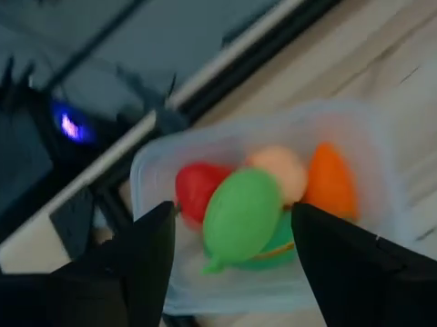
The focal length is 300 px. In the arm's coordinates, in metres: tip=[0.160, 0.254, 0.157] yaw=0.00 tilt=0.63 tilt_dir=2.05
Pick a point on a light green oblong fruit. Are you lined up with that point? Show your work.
Light green oblong fruit: pixel (241, 213)
Going straight down, the gripper lands at: (271, 221)
Offset right in the picture ~ -0.017 m
Offset up in the picture ~ 0.005 m
Picture right, in the arm's axes = (cos(yaw), sin(yaw)) = (cos(0.00), sin(0.00)) = (1.000, 0.000)
Picture up, in the arm's axes = (-sin(yaw), cos(yaw)) = (0.000, 1.000)
Move = offset right * picture right + offset up * picture up = -0.017 * (1.000, 0.000) + 0.005 * (0.000, 1.000) = (-0.017, 0.005) m
New position = tip + move = (0.160, 0.254) + (-0.017, 0.005) = (0.143, 0.259) m
Distance to move = sqrt((-0.017)**2 + 0.005**2) = 0.018 m
Lined up (within 0.02 m)? 0.018 < 0.02, so yes
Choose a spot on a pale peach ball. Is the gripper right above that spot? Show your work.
Pale peach ball: pixel (280, 168)
Going straight down, the gripper lands at: (271, 221)
Offset right in the picture ~ 0.007 m
Offset up in the picture ~ 0.041 m
Picture right, in the arm's axes = (cos(yaw), sin(yaw)) = (cos(0.00), sin(0.00)) = (1.000, 0.000)
Picture up, in the arm's axes = (-sin(yaw), cos(yaw)) = (0.000, 1.000)
Move = offset right * picture right + offset up * picture up = 0.007 * (1.000, 0.000) + 0.041 * (0.000, 1.000) = (0.007, 0.041) m
New position = tip + move = (0.160, 0.254) + (0.007, 0.041) = (0.167, 0.295) m
Distance to move = sqrt(0.007**2 + 0.041**2) = 0.042 m
Lined up (within 0.02 m)? 0.042 >= 0.02, so no
